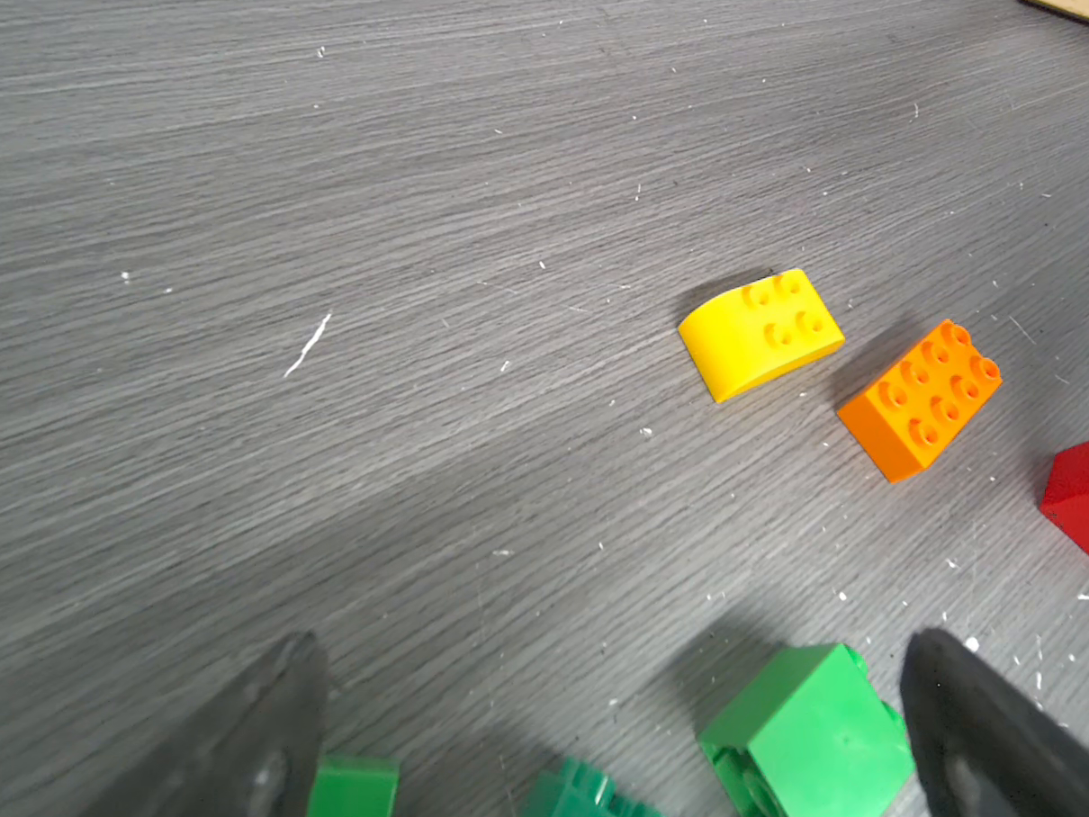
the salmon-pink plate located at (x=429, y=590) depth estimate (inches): Salmon-pink plate not visible.
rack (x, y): Not in frame.
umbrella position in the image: No umbrella visible.
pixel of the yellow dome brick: (x=757, y=333)
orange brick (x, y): (x=921, y=398)
